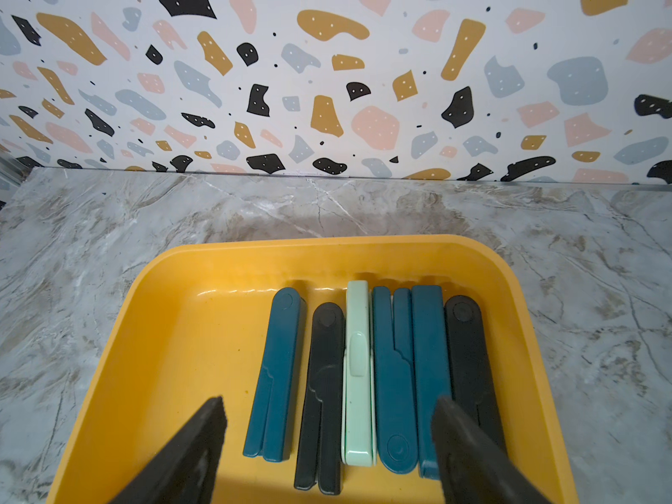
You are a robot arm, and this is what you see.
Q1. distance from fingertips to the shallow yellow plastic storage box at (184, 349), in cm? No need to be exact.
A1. 27 cm

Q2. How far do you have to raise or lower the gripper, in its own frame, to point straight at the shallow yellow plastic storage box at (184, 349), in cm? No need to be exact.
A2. down: 14 cm

